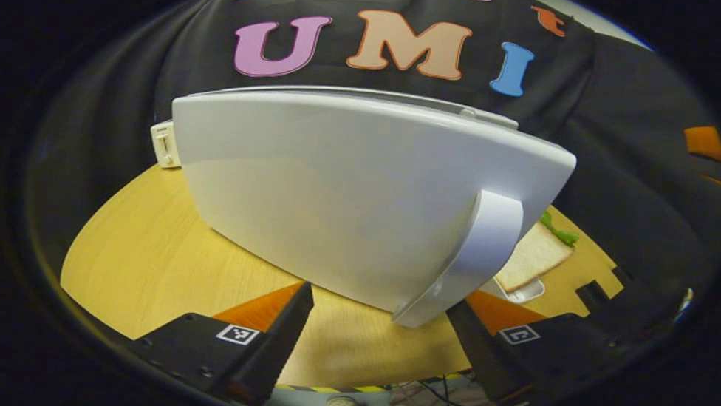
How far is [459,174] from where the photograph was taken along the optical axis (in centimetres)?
9.0

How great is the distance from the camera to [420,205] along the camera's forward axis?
110 mm

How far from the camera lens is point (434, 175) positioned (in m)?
0.096

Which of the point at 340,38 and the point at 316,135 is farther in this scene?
the point at 340,38

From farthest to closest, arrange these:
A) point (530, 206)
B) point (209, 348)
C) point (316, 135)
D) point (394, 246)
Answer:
point (394, 246)
point (316, 135)
point (530, 206)
point (209, 348)

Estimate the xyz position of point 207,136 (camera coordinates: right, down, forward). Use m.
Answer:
(-0.126, -0.060, 0.156)

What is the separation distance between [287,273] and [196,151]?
192mm

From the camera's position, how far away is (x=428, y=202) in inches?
4.18

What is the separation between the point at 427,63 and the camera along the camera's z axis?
0.524m

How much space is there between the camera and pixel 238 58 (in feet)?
1.692

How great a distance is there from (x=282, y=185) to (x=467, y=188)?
0.111 m

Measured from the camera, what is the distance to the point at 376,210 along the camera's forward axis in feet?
0.410

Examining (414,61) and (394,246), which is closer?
(394,246)

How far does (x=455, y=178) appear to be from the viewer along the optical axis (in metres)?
0.092

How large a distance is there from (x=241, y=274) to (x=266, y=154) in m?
0.208

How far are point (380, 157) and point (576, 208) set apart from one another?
0.970 metres

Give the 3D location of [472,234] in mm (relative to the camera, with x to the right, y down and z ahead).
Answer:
(45, 15, 87)
